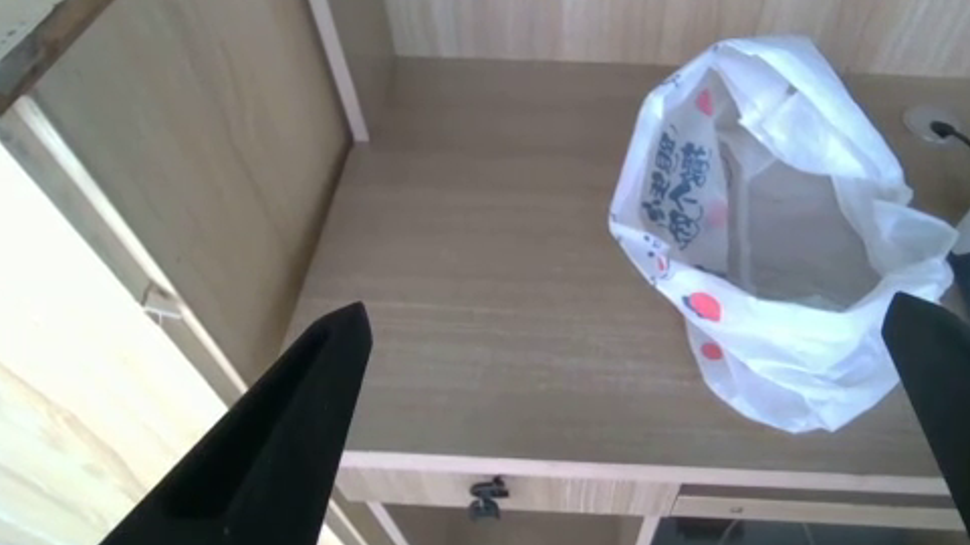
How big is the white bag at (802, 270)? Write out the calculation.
Real span ≈ 27.5 cm
Endpoints: (661, 83), (893, 389)
Apparent span = √((893 − 661)² + (389 − 83)²) = 384 px
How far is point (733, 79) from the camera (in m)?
0.558
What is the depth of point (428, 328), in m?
0.534
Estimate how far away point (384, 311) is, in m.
0.542
